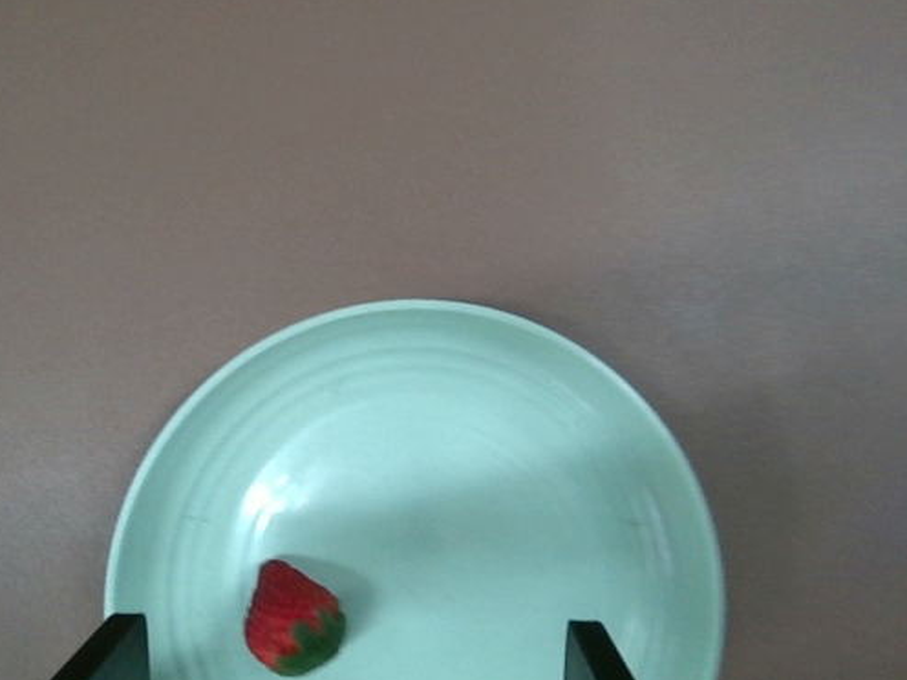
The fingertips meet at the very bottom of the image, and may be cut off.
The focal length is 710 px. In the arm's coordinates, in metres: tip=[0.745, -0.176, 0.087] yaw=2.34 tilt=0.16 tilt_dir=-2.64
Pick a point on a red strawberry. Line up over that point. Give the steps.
Red strawberry: pixel (293, 631)
Spot straight below the gripper: (364, 585)
Offset right in the picture ≈ -0.022 m
Offset up in the picture ≈ -0.008 m
Picture right, in the arm's axes = (cos(yaw), sin(yaw)) = (cos(2.34), sin(2.34)) = (-0.696, 0.718)
Picture up, in the arm's axes = (-sin(yaw), cos(yaw)) = (-0.718, -0.696)
Move = offset right * picture right + offset up * picture up = -0.022 * (-0.696, 0.718) + (-0.008) * (-0.718, -0.696) = (0.021, -0.010) m
New position = tip + move = (0.745, -0.176) + (0.021, -0.010) = (0.766, -0.186) m
Length of the move = sqrt(0.021^2 + (-0.010)^2) = 0.023 m
Already lined up (within 0.02 m)? 0.023 >= 0.02, so no
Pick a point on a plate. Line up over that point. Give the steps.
Plate: pixel (439, 457)
Spot straight below the gripper: (364, 585)
Offset right in the picture ≈ 0.027 m
Offset up in the picture ≈ 0.044 m
Picture right, in the arm's axes = (cos(yaw), sin(yaw)) = (cos(2.34), sin(2.34)) = (-0.696, 0.718)
Picture up, in the arm's axes = (-sin(yaw), cos(yaw)) = (-0.718, -0.696)
Move = offset right * picture right + offset up * picture up = 0.027 * (-0.696, 0.718) + 0.044 * (-0.718, -0.696) = (-0.050, -0.011) m
New position = tip + move = (0.745, -0.176) + (-0.050, -0.011) = (0.695, -0.187) m
Length of the move = sqrt((-0.050)^2 + (-0.011)^2) = 0.051 m
Already lined up (within 0.02 m)? 0.051 >= 0.02, so no
